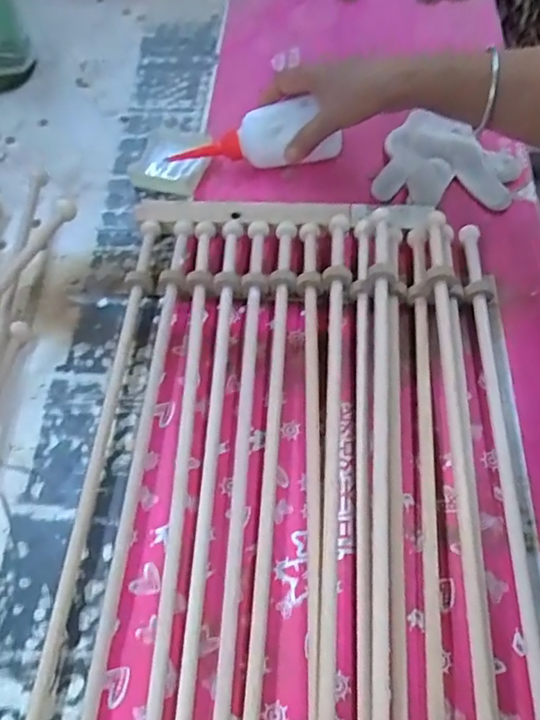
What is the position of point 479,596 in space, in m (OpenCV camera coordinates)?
(0.142, 0.160, 0.352)

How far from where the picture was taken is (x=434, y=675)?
33.5 centimetres

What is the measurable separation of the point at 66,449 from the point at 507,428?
354mm

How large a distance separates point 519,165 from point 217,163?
0.314 metres

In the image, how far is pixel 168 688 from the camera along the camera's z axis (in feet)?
1.137

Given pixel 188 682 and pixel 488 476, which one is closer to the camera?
pixel 188 682

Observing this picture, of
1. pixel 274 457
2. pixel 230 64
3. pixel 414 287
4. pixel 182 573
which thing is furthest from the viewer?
pixel 230 64

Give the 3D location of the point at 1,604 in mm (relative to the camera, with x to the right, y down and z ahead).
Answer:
(-190, 174, 390)

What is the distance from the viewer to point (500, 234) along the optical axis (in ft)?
1.701

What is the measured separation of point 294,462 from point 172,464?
0.097 metres

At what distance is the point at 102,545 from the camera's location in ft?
1.329

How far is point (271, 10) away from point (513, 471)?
0.681 metres

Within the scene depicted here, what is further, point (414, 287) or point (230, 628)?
point (414, 287)

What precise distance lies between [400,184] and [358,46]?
0.945ft

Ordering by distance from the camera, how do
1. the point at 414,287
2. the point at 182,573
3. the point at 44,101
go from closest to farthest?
the point at 182,573 < the point at 414,287 < the point at 44,101

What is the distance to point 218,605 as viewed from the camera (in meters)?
0.374

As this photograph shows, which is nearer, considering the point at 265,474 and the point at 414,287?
the point at 265,474

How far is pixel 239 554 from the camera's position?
390 mm

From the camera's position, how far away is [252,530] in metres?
0.400

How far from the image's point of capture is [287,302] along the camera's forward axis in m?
0.496

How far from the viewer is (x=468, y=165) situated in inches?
22.29

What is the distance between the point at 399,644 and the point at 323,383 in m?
0.204

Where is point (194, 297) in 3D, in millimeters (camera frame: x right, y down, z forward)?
(-66, -55, 500)
